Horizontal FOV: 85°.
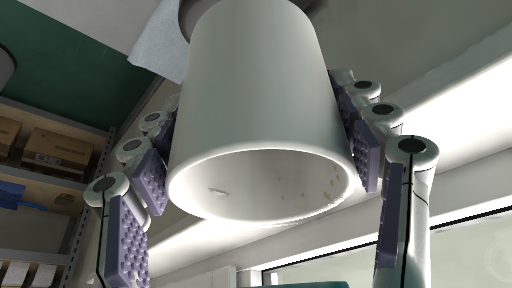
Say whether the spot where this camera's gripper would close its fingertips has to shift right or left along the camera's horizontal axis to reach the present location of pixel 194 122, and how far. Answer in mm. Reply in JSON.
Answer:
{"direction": "left", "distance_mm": 23}

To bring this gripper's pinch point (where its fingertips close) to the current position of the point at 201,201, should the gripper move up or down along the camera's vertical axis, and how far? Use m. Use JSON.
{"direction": "down", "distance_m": 0.046}

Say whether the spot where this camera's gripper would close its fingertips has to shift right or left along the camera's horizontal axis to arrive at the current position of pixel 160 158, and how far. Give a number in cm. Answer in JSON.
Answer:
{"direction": "left", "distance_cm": 4.1}

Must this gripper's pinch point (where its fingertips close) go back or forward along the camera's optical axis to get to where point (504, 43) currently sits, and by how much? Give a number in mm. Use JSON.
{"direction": "forward", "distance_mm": 54}

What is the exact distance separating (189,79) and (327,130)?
2.53 inches

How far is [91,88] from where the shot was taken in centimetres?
144.7

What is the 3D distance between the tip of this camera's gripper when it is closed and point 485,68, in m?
0.184

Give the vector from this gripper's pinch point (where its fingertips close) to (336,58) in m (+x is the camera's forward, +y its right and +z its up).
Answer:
(0.278, 0.122, 0.114)

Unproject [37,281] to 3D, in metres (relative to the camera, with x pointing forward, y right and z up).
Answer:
(1.181, -0.926, -0.582)

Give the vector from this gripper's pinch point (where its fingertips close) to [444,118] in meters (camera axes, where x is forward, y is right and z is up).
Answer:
(0.103, 0.169, 0.006)

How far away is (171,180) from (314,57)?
0.081 meters

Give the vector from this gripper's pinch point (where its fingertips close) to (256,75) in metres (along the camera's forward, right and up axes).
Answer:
(-0.045, -0.001, 0.008)

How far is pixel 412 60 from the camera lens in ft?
1.064

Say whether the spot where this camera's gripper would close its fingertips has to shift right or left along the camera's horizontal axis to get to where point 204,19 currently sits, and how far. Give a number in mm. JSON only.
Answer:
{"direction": "left", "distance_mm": 27}

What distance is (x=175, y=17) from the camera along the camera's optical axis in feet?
1.667

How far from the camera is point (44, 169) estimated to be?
1619mm

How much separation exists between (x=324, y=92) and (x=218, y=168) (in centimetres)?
7.5

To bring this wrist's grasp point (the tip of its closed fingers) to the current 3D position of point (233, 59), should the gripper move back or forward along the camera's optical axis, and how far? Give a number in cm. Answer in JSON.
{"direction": "back", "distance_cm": 3.8}

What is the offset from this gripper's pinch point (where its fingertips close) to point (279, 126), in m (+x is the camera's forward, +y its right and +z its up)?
(-0.058, 0.007, -0.012)

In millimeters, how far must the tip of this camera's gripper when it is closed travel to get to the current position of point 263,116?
57
